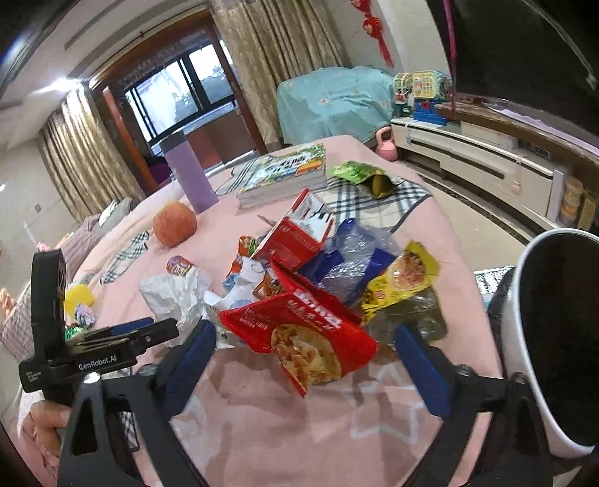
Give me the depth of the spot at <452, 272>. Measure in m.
Approx. 0.163 metres
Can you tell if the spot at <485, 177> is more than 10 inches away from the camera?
Yes
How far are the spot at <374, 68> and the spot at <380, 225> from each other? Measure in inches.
Approx. 79.2 inches
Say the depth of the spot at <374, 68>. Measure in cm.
Approx. 139.7 centimetres
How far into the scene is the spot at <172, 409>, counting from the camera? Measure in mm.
Approx. 60 millimetres
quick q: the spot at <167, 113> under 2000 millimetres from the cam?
No
